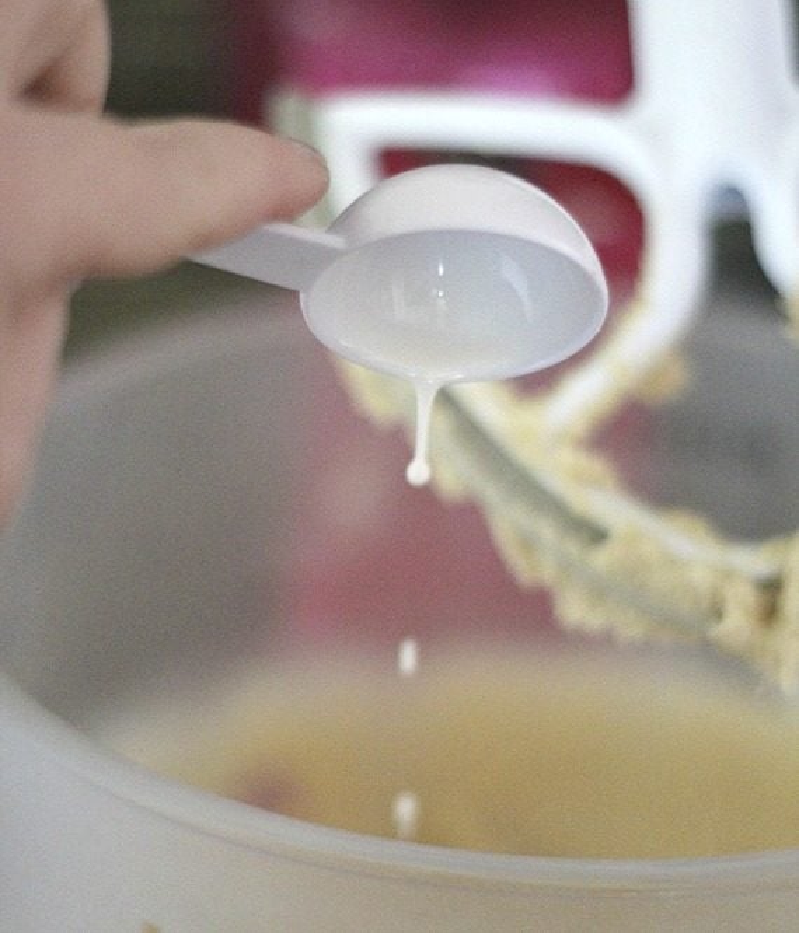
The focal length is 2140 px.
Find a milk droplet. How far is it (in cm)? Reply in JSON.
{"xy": [422, 433], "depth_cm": 31.4}
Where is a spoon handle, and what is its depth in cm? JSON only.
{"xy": [276, 255], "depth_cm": 26.1}
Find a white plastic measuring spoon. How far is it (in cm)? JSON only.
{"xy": [438, 280], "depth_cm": 29.2}
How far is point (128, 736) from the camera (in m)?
0.387
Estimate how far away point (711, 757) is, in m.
0.405
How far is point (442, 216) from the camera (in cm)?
26.9
